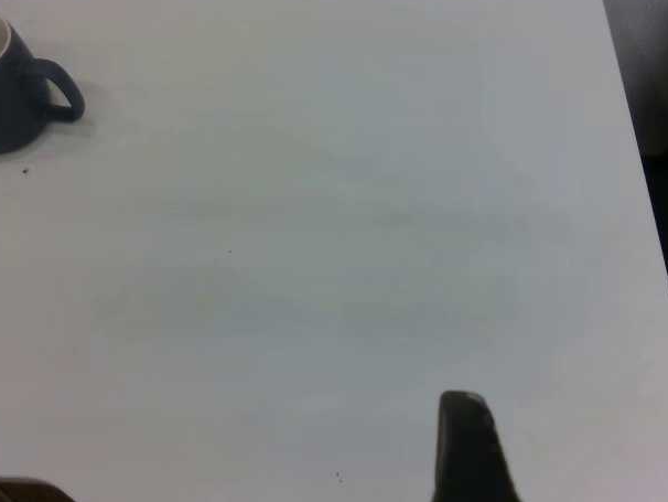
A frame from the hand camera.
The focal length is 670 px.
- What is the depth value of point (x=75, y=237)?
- 21.0 inches
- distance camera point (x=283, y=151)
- 22.8 inches
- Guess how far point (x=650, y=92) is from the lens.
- 42.9 inches
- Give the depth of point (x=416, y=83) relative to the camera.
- 24.5 inches
